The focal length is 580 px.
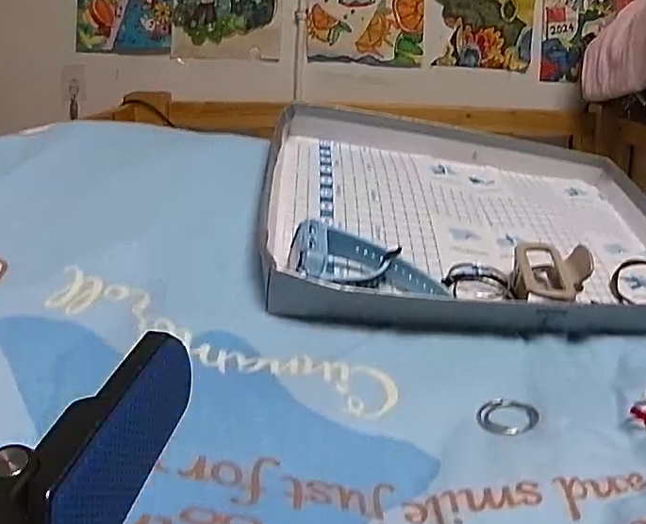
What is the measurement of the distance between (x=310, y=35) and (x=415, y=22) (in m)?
0.235

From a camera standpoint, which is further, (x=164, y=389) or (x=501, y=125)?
(x=501, y=125)

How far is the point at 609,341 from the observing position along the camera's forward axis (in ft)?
1.207

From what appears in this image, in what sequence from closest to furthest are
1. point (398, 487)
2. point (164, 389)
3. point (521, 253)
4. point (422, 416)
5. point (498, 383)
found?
point (164, 389) < point (398, 487) < point (422, 416) < point (498, 383) < point (521, 253)

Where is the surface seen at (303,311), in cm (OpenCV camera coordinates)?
(-1.2, 3.0, 35.4)

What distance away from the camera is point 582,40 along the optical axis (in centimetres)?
119.2

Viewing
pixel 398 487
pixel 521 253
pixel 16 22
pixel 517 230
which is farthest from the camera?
pixel 16 22

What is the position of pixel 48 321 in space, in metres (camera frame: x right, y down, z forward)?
(-0.135, 0.033, 0.261)

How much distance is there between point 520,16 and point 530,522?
1.221 meters

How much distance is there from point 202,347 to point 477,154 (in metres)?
0.366

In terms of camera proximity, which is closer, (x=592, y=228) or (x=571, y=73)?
(x=592, y=228)

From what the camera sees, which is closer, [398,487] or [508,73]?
[398,487]

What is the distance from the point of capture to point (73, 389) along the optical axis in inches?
9.47

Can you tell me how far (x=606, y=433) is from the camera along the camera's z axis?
274 mm

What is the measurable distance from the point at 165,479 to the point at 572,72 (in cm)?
130.4

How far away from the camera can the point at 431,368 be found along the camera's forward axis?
332 mm

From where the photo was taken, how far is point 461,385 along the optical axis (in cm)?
32.1

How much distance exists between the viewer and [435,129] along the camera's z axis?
55.4 centimetres

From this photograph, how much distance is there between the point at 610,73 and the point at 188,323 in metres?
1.053

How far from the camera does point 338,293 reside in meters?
0.346

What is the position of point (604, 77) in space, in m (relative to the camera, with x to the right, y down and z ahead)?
(0.577, -0.374, 1.054)

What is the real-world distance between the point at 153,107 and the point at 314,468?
1100mm

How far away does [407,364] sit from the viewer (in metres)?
0.333
